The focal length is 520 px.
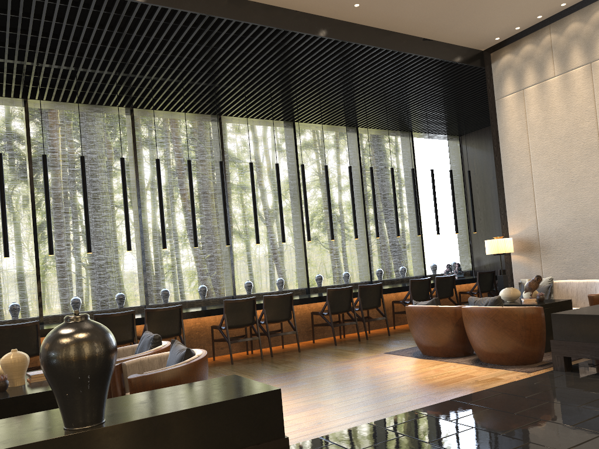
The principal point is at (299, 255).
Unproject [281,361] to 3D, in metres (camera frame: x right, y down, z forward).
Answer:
(-0.23, 1.34, 6.50)

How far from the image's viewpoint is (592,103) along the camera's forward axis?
649cm

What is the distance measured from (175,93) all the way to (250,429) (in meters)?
6.52

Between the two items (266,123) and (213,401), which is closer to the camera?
(213,401)

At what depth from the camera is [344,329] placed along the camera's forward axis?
8167 mm

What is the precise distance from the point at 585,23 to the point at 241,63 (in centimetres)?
442

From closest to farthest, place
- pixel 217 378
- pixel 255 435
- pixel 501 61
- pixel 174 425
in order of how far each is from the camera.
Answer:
pixel 174 425 → pixel 255 435 → pixel 217 378 → pixel 501 61

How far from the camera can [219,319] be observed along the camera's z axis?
746cm

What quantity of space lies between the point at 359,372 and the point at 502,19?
5014 mm

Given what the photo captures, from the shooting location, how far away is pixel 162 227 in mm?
7163

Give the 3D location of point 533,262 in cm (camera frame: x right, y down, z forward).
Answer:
(331, 10, 732)

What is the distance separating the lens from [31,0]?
213 inches

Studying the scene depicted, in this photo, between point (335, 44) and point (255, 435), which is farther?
point (335, 44)

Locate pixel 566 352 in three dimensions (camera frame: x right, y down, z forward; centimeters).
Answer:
(235, 86, 456)

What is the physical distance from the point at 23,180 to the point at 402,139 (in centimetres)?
1450

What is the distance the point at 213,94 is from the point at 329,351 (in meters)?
4.24

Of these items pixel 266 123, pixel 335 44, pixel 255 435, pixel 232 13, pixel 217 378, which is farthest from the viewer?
pixel 266 123

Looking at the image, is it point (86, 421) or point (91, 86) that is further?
point (91, 86)

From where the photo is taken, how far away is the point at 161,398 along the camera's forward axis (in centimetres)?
261

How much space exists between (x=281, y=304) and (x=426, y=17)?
4.18m

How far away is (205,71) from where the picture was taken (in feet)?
23.2

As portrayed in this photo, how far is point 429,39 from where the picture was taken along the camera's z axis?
7.24 metres

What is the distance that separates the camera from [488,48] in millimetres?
7738
